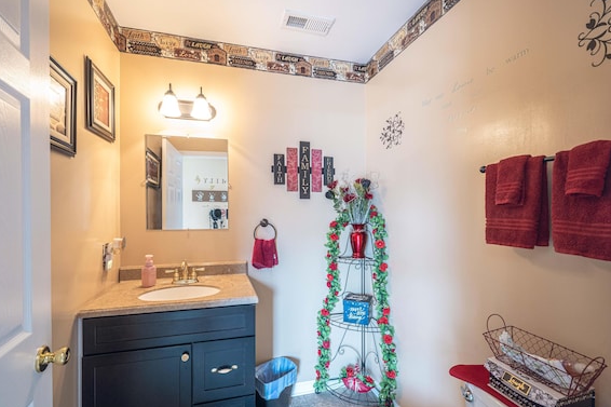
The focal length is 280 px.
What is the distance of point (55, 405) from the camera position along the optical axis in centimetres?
110

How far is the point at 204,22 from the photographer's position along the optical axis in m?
1.75

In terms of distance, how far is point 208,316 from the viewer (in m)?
1.42

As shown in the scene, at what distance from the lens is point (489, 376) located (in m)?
1.04

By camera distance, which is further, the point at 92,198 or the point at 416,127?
the point at 416,127

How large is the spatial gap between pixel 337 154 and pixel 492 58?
119cm

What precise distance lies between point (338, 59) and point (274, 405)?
8.35 feet

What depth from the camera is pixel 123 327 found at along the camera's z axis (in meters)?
1.31

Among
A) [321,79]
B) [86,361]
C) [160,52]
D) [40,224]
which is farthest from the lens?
[321,79]

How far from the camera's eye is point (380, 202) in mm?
2086

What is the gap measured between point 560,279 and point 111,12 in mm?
2570

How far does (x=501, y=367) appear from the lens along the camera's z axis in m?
0.98

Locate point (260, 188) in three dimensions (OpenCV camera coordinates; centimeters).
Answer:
(-34, -11, 207)

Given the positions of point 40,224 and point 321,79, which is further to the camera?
point 321,79

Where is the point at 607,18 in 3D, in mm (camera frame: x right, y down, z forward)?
(911, -558, 854)

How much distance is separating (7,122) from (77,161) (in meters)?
0.76

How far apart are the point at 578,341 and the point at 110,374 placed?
188 centimetres

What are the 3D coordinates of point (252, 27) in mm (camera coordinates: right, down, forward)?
(-349, -1143, 1797)

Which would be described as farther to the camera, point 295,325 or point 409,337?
point 295,325

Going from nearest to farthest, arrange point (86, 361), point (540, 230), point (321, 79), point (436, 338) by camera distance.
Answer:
point (540, 230) < point (86, 361) < point (436, 338) < point (321, 79)

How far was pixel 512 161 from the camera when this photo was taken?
1076 mm

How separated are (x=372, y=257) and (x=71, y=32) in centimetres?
215

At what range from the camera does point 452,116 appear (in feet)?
4.75
